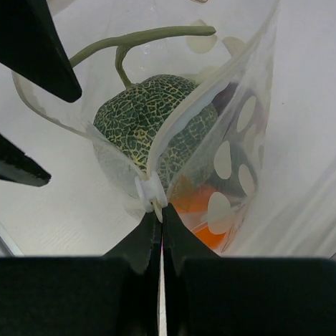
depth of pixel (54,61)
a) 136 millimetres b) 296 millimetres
a)
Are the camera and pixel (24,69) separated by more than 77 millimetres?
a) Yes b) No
a)
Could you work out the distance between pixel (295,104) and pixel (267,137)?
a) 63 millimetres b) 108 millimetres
a)
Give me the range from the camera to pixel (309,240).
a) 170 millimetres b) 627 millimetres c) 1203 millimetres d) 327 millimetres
d)
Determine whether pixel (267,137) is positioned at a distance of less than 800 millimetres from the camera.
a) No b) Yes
b)
